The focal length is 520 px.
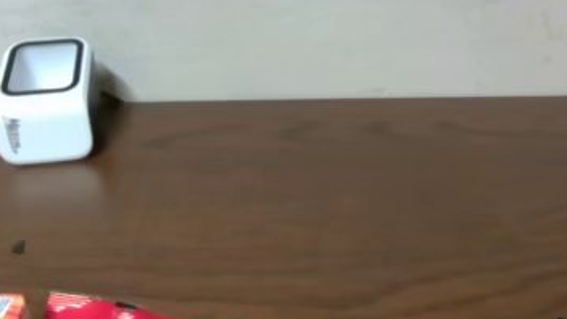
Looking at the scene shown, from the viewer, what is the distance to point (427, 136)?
52.9 centimetres

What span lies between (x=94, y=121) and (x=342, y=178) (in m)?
0.251

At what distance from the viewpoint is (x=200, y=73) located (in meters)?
0.606

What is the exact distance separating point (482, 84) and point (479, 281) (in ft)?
1.075

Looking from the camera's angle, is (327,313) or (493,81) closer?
(327,313)

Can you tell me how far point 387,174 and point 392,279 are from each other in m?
0.137

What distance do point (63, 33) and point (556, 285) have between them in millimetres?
538

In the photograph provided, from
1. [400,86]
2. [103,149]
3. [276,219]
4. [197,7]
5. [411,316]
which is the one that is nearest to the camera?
[411,316]

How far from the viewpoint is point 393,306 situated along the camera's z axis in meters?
0.324

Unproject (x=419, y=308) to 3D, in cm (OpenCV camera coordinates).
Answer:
(8.4, 9.3, 32.2)

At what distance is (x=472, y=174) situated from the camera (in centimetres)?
46.2

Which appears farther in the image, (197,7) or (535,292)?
(197,7)

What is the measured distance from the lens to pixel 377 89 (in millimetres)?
612

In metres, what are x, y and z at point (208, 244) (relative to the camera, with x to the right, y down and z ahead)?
(-0.055, 0.063, 0.383)

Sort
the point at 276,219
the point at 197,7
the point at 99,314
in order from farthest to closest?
the point at 197,7
the point at 276,219
the point at 99,314

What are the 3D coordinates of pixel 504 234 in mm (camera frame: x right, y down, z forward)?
(164, 56, 387)

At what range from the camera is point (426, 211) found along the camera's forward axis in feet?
1.356

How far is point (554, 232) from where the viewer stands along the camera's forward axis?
388 millimetres

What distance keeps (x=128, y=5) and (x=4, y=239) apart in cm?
29.2

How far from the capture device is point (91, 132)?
49.2 centimetres

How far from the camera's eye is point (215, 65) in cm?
60.0

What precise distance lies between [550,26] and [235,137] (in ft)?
1.184

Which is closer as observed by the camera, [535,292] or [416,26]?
[535,292]
